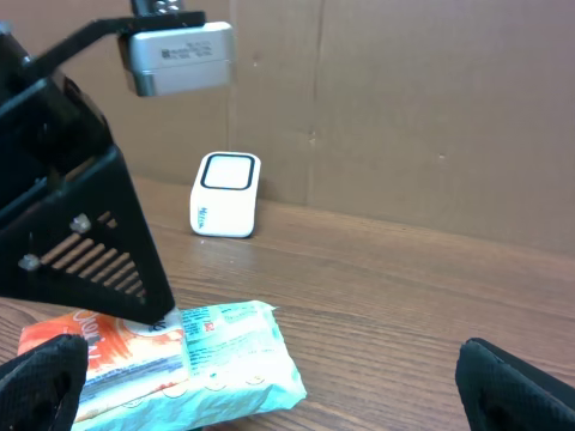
| the orange packet lateral offset from jaws | left: 6.4 cm |
| fingers to the orange packet forward along the approach axis | 6.5 cm |
